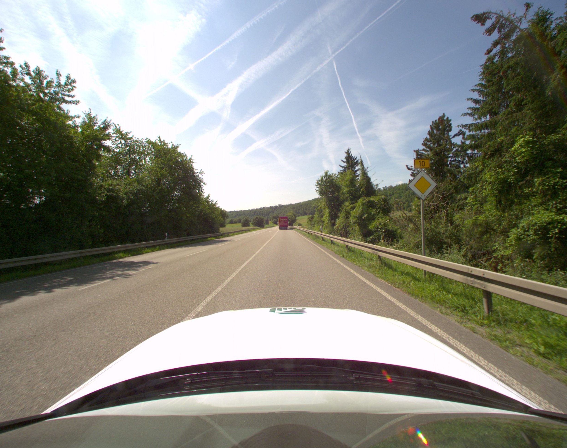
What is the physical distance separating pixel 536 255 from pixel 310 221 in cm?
5387

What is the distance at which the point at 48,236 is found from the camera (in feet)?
36.8

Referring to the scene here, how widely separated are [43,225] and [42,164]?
330 centimetres

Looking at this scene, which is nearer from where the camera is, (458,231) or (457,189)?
(458,231)

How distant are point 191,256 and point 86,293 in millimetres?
6240

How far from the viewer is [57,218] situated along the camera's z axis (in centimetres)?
1138

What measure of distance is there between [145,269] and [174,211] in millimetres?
17307

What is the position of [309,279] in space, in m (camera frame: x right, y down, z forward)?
(0.73, 1.50, 6.12)

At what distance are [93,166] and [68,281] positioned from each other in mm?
7102

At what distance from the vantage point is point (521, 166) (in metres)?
7.02

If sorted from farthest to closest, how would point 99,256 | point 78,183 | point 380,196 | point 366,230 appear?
point 380,196, point 366,230, point 99,256, point 78,183

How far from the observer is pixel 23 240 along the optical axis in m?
10.2

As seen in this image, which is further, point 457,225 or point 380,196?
point 380,196

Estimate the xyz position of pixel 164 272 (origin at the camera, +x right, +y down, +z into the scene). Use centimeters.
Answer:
(-403, 161, 754)

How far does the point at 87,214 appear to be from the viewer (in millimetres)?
13638

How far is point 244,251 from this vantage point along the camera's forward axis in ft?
42.2

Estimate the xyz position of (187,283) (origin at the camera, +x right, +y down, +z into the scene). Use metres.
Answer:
(-2.53, 1.55, 5.88)

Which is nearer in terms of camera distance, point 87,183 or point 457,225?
point 457,225

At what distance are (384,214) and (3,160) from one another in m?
27.3

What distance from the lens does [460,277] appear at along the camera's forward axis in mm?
3874

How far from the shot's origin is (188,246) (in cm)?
1978

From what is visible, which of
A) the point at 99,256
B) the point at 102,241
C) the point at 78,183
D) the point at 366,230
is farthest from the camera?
the point at 366,230

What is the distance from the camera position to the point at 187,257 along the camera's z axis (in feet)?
37.0
